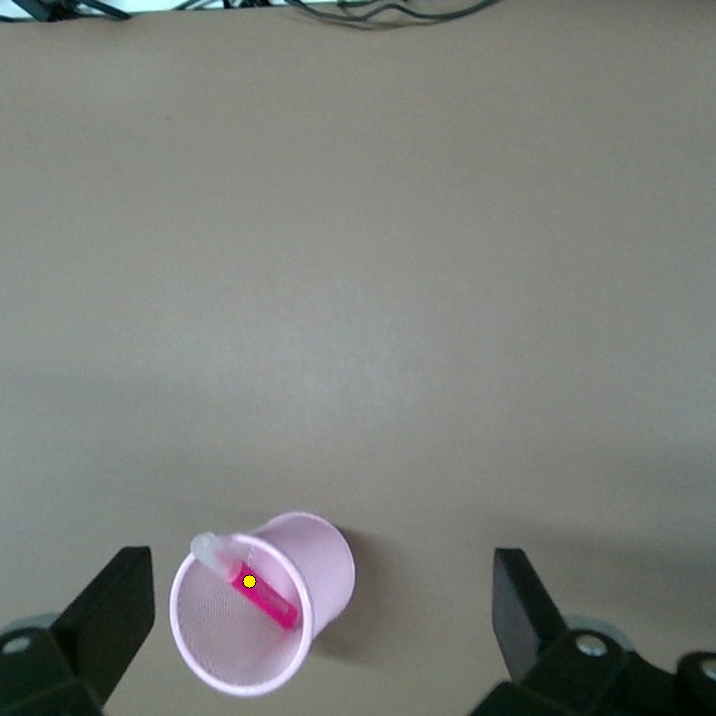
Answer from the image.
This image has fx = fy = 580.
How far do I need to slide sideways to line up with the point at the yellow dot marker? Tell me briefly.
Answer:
Should be 5.9 cm left.
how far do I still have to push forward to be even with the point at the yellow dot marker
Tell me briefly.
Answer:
Estimated 19.2 cm.
